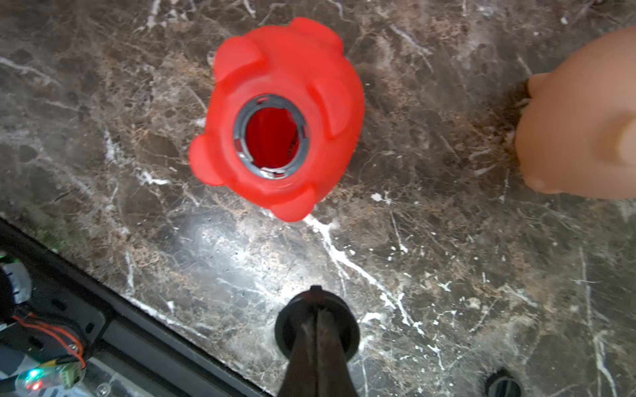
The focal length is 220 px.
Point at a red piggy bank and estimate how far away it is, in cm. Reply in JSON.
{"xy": [286, 62], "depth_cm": 11.8}
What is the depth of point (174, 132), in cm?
21.7
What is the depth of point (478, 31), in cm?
22.3
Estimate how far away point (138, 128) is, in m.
0.216
